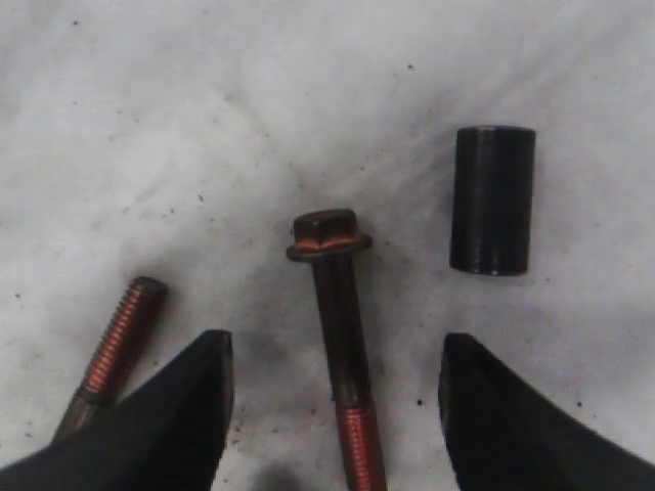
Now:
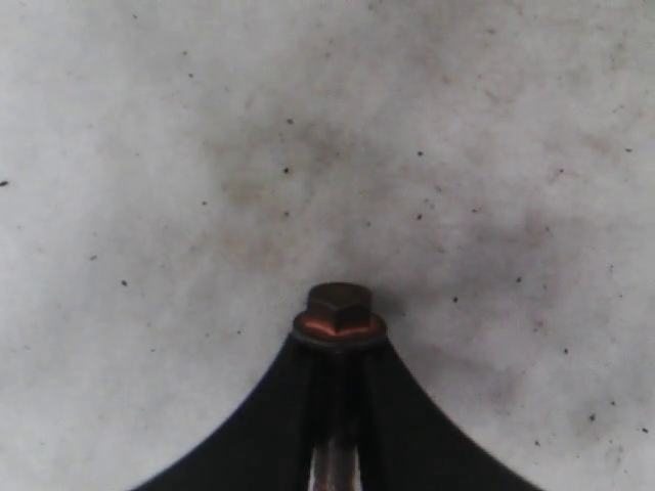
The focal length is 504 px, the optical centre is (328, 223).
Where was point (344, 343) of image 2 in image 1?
moved
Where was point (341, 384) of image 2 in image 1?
moved
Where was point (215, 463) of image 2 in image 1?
on the gripper
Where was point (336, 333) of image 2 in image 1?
moved
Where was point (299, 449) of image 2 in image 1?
on the gripper
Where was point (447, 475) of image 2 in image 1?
on the gripper
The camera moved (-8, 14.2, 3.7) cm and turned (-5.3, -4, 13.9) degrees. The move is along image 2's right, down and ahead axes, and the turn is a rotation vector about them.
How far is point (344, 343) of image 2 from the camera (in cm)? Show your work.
In image 1: it moved, so can't triangulate
Depth ~ 10.0 cm
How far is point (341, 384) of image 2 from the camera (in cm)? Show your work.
In image 1: it moved, so can't triangulate
Depth ~ 10.1 cm
